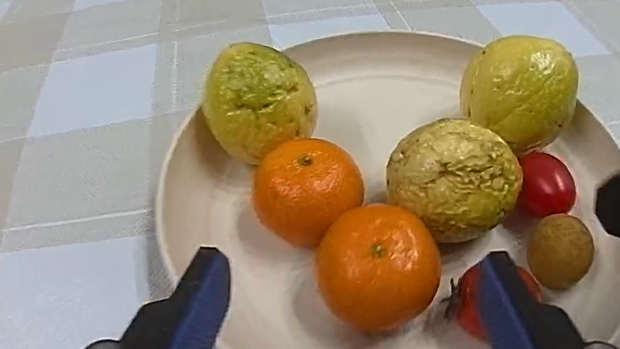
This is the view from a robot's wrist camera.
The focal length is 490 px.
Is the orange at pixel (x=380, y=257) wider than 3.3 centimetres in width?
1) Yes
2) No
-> 1)
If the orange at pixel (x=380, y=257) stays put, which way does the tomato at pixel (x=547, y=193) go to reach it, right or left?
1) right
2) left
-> 2)
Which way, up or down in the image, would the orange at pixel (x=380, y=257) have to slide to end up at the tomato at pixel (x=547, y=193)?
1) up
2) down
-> 1)
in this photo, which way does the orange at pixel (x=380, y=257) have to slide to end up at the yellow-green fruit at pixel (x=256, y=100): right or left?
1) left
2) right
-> 1)
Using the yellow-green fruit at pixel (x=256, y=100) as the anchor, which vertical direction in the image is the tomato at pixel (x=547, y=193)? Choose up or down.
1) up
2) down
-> 2)
